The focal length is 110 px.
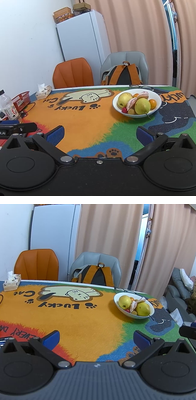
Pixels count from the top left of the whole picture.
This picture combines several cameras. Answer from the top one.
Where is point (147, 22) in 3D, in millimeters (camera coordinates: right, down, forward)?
(696, -1062, 1211)

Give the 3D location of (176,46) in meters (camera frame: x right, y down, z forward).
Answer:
(1.186, -0.795, 1.276)

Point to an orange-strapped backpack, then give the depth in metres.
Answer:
(124, 75), 0.901 metres

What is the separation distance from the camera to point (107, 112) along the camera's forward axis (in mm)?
478

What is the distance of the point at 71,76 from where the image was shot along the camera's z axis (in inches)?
51.78

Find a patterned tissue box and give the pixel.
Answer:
(43,92)

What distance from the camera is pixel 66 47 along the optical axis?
1303 mm

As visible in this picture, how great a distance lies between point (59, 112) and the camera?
553mm

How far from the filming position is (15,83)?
802 mm

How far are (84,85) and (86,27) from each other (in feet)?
2.313

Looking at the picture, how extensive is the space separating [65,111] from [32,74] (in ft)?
2.362

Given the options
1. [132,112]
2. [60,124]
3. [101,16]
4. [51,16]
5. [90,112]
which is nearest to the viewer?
[132,112]

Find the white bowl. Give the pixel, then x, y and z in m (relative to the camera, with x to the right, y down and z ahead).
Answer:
[159, 98], at (0.255, 0.000, 0.420)

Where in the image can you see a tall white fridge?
(81,37)

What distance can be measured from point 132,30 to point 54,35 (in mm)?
1068

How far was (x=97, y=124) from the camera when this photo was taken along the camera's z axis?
16.72 inches

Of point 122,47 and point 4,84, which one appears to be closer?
point 4,84

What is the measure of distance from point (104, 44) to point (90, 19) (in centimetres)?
36.8

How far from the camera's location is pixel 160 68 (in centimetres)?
146.7

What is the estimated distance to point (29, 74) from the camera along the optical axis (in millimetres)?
948

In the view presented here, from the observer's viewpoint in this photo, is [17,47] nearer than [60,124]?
No

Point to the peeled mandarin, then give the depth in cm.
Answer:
(132, 102), 41.0 cm

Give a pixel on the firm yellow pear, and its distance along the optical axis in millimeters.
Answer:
(142,106), 366 millimeters
